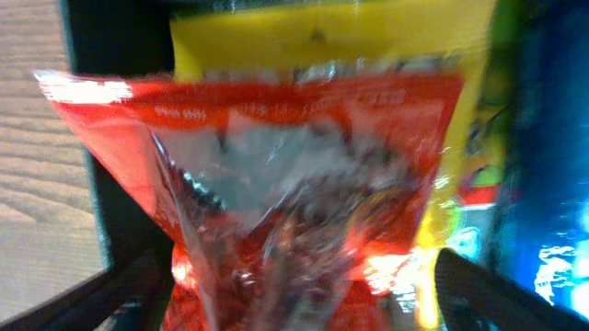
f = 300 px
(1) How far away from the viewer does point (51, 255) sit in cm?
Solution: Around 21.1 centimetres.
(2) Determine whether point (295, 129) is located at a distance greater than 20 centimetres from the camera. Write 1 for yes and 0 for no.
Solution: 0
(3) Tell me if point (14, 71) is beyond 8 centimetres from the camera. Write 1 for yes and 0 for no.
Solution: 1
